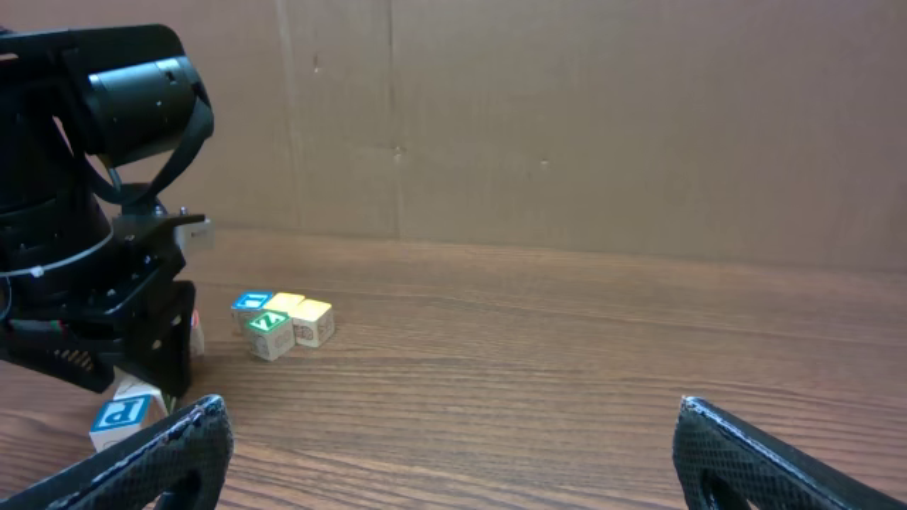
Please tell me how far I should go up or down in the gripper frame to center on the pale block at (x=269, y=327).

You'd move 15.3 centimetres down.

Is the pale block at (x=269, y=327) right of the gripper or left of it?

Left, that's it.

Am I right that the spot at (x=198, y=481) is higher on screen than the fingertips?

No.

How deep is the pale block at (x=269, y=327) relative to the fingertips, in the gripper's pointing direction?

26.2 centimetres along the approach axis.

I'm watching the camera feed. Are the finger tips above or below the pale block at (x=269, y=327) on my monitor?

In the frame, the finger tips are below the pale block at (x=269, y=327).

